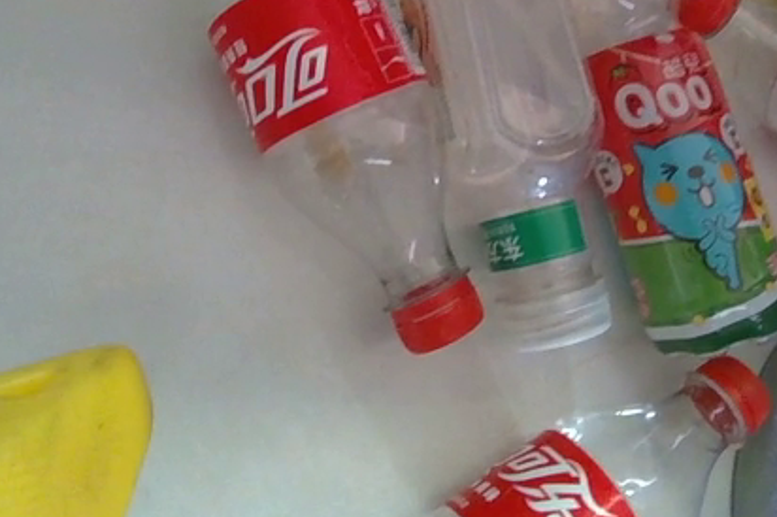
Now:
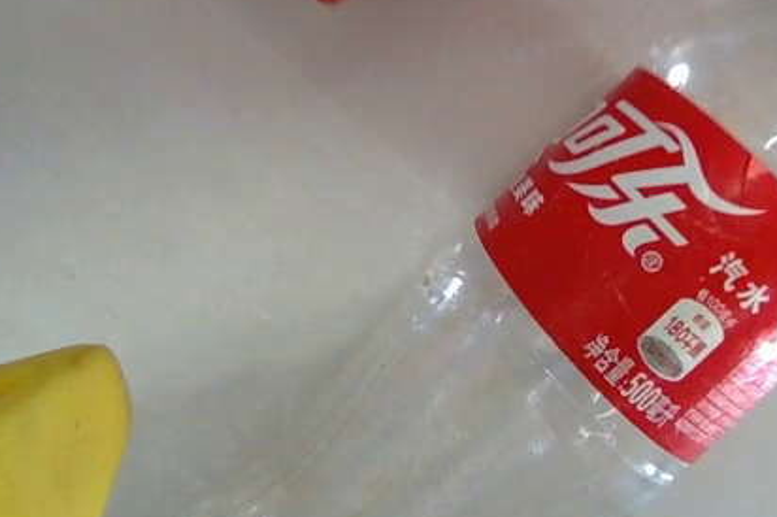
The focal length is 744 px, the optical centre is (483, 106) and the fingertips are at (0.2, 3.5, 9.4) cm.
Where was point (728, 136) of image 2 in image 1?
[604, 474]
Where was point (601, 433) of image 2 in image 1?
out of view
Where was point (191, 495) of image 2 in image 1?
out of view
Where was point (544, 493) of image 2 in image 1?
out of view
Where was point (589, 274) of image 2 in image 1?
out of view
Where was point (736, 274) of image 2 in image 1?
out of view
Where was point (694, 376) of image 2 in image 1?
out of view
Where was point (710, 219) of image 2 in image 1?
out of view
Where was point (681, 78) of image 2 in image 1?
[577, 439]
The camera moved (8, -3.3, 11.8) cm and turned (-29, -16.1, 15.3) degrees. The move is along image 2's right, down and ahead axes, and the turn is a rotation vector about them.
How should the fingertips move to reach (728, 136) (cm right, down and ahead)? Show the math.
In image 1: (604, 474)
Lens distortion: small
Corrected for the turn = (604, 474) rotated by (29, 16.1, -15.3) degrees = (859, 15)
Parallax in x = 859 - 728 = 131 px
Pixels from centre = 859 - 483 = 376 px
Depth = (focal length * move right - pixels from centre * move ahead) / parallax = (744 * 8 - 376 * 11.8) / 131 = (5952 - 4436.8) / 131 = 1515.2 / 131 = 11.6 cm
Right of the camera = (x - centre x) * depth / focal length = (728 - 483) * 11.6 / 744 = 3.8 cm
Down from the camera = (y - centre y) * depth / focal length = (136 - 106) * 11.6 / 744 = 0.5 cm
Offset = (right, down, depth) - fingertips = (3.8, 0.5, 11.6) - (0.2, 3.5, 9.4) = (3.6, -3.0, 2.2) cm
Would closing now pinch that exact spot? no
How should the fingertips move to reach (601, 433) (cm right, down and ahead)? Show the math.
In image 1: out of view, so can't triangulate
Depth by eye ~ 13.3 cm
Right of the camera = (x - centre x) * depth / focal length = (601 - 483) * 13.3 / 744 = 2.1 cm
Down from the camera = (y - centre y) * depth / focal length = (433 - 106) * 13.3 / 744 = 5.8 cm
Offset = (right, down, depth) - fingertips = (2.1, 5.8, 13.3) - (0.2, 3.5, 9.4) = (1.9, 2.3, 3.9) cm
Would closing now pinch that exact spot? no
